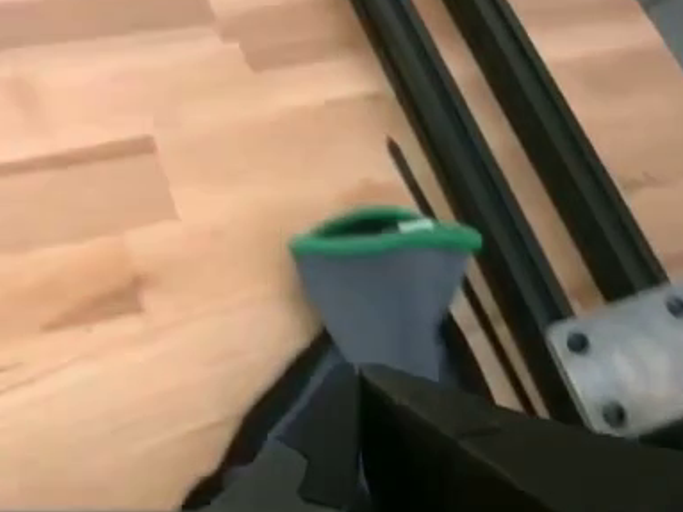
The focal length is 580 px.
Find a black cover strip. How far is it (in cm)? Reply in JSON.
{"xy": [626, 268], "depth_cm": 26.1}
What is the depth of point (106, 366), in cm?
22.0
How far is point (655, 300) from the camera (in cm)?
24.9
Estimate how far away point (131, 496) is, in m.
0.21
